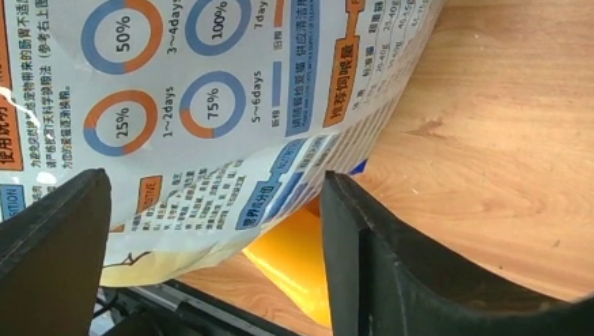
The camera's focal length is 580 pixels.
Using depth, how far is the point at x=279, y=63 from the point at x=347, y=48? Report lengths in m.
0.028 m
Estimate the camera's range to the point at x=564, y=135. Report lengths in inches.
11.7 in
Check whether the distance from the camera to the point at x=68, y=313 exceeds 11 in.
No
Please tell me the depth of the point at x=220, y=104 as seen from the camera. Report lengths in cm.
19.1 cm
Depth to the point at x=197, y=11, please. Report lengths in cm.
16.6 cm
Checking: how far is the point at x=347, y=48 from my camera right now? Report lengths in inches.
8.2 in
